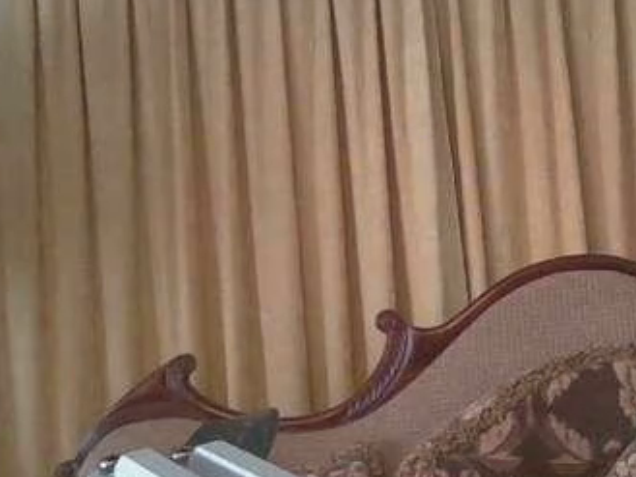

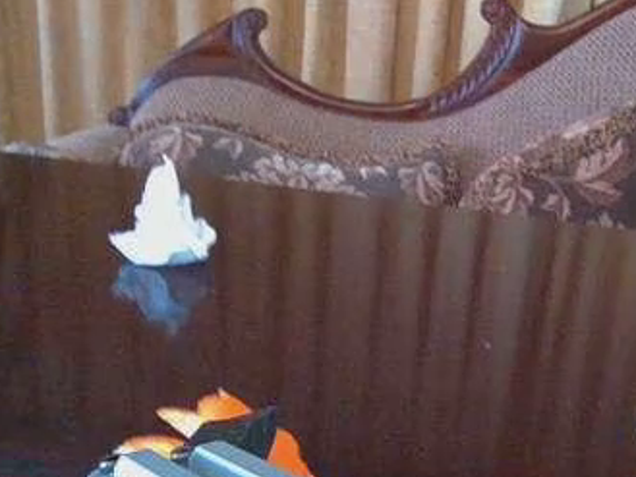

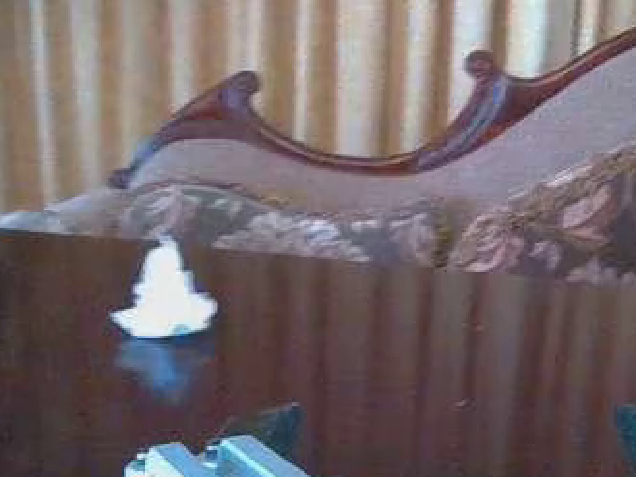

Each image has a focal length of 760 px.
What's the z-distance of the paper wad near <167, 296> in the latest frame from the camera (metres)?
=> approximately 0.46 m
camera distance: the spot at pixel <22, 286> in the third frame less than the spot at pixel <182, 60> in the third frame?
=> yes
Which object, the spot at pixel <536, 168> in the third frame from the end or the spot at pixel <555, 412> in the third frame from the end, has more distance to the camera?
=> the spot at pixel <536, 168> in the third frame from the end
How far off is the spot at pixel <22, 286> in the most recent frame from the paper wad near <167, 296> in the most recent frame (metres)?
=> approximately 0.15 m
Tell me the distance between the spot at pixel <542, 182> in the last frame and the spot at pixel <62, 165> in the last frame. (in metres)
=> approximately 1.69 m
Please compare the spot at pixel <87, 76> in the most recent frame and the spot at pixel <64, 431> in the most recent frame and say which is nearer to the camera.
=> the spot at pixel <64, 431> in the most recent frame
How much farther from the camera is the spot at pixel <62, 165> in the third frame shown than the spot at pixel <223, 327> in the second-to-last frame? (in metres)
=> 2.24 m
